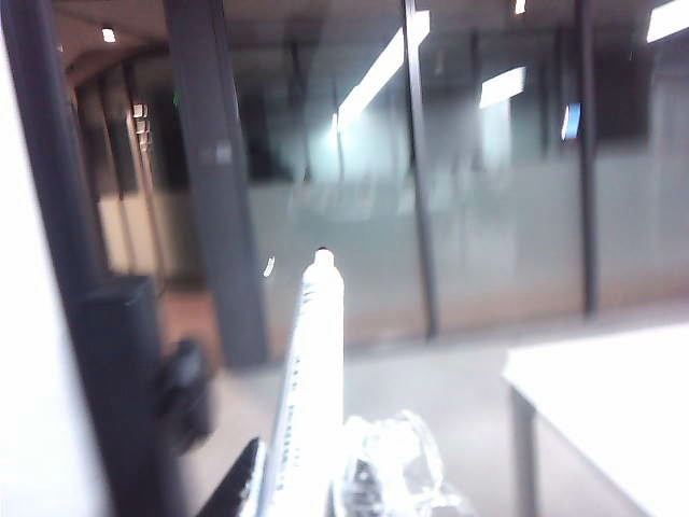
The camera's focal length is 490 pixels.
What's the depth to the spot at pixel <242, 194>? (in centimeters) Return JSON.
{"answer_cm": 279.8}
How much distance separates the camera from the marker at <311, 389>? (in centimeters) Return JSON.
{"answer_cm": 10.4}
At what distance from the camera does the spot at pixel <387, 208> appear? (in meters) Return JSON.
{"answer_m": 2.957}
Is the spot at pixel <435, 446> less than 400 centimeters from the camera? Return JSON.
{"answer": true}
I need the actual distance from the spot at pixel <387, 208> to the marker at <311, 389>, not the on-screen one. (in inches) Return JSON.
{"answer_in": 113.4}
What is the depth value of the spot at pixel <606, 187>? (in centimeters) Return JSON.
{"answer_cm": 303.8}
